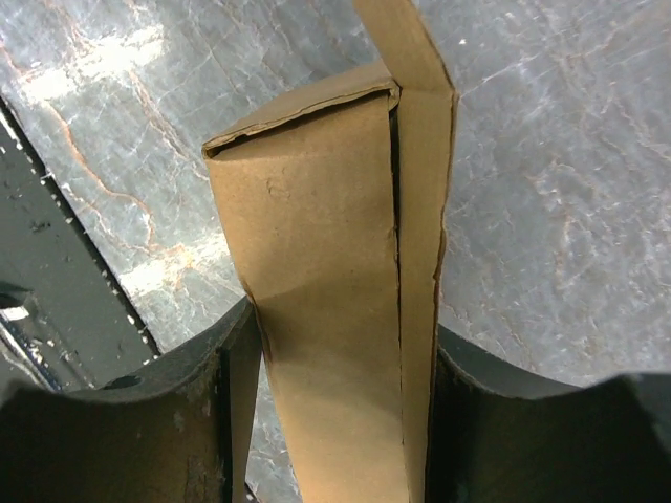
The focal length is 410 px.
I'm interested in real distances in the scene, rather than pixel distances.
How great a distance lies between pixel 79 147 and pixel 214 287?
0.321ft

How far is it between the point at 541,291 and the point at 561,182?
6.9cm

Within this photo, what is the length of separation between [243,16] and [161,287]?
0.146m

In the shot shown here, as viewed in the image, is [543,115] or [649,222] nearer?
[543,115]

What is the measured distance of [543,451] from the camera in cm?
4.8

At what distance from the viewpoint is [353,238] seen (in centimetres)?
10.4

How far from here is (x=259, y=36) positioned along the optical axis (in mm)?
196

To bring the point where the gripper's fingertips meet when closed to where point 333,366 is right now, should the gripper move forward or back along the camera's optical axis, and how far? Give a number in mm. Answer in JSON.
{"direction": "back", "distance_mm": 24}

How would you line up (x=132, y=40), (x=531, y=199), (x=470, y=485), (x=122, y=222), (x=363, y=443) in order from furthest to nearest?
(x=531, y=199) → (x=122, y=222) → (x=132, y=40) → (x=363, y=443) → (x=470, y=485)

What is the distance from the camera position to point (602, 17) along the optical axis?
0.213 metres

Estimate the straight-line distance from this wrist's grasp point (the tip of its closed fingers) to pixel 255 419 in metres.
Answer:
0.152

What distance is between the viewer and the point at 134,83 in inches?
7.69

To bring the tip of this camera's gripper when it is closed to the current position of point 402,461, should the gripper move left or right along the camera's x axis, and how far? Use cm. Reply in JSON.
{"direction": "right", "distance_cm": 2.6}

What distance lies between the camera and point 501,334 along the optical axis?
26.6 centimetres

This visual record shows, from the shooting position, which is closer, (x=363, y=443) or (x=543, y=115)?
(x=363, y=443)

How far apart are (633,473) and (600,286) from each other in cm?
27.3

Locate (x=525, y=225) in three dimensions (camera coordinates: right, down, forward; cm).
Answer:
(11.5, -1.6, 24.4)

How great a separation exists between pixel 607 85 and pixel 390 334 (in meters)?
0.209

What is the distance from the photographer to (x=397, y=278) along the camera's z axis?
10.7cm

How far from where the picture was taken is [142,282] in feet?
0.739

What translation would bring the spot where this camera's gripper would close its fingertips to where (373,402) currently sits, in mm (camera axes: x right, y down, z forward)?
(15, 30, -19)

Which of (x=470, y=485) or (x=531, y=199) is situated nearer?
(x=470, y=485)

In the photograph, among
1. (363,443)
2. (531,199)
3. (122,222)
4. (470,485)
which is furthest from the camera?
(531,199)

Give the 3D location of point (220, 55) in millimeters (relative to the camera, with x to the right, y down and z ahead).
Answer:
(-55, -95, 196)

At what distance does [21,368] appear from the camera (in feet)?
0.735

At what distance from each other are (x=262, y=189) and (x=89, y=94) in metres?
0.148

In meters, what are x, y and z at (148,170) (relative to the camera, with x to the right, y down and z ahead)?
(-0.095, -0.042, 0.208)
